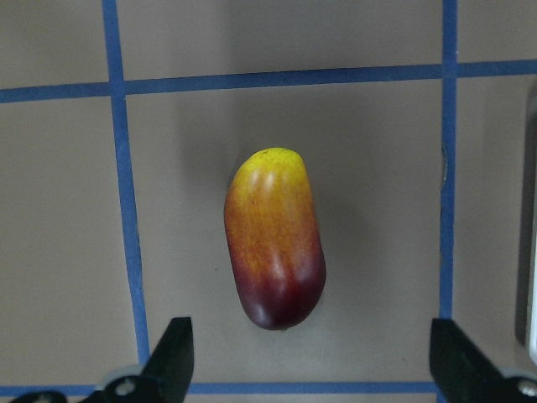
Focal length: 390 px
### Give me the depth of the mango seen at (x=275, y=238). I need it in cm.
25.9 centimeters

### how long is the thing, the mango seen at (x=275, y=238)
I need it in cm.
12.4 centimeters

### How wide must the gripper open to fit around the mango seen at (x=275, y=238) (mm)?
64 millimeters

